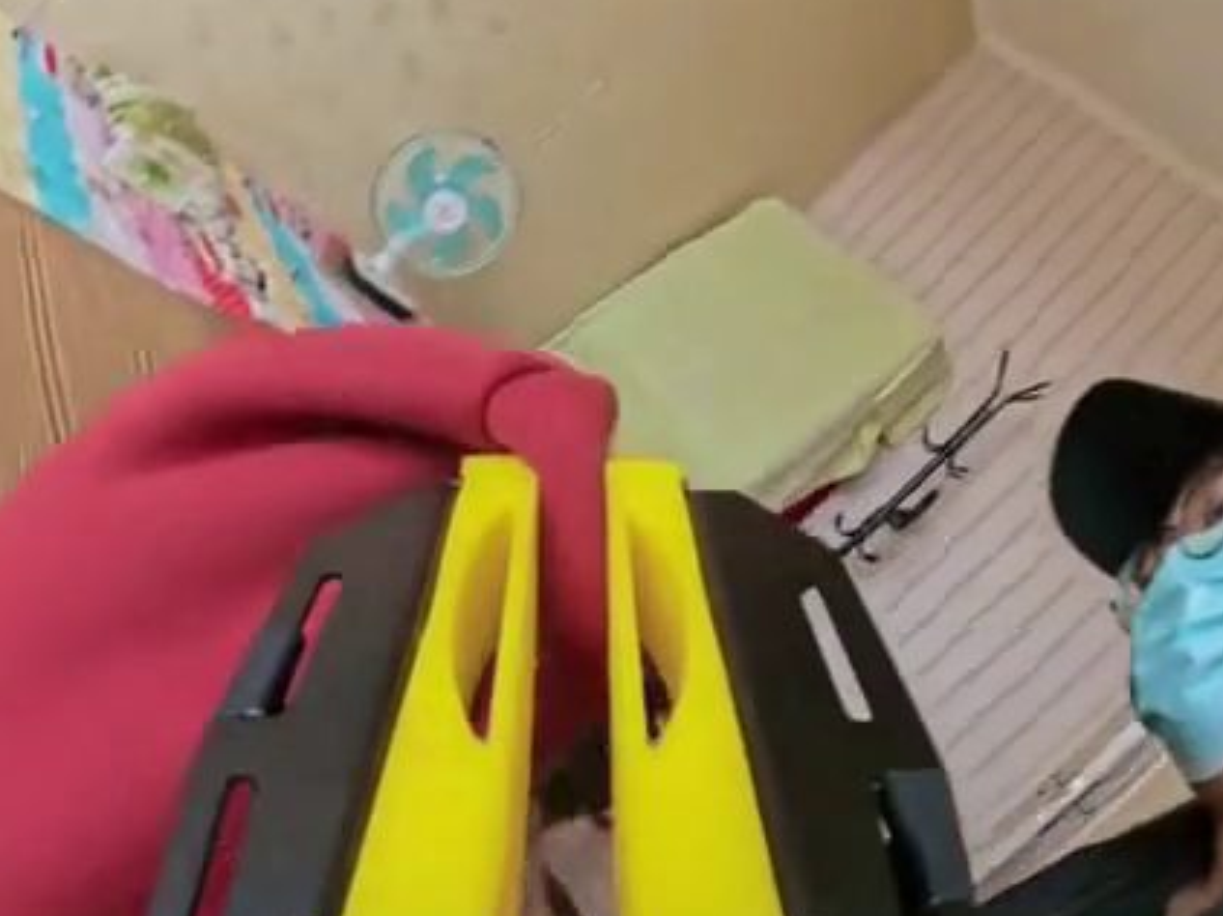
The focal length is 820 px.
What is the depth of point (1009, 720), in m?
3.12
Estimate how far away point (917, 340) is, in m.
3.28
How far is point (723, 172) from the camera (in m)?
3.44
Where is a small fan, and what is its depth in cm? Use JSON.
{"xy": [444, 207], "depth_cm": 247.5}
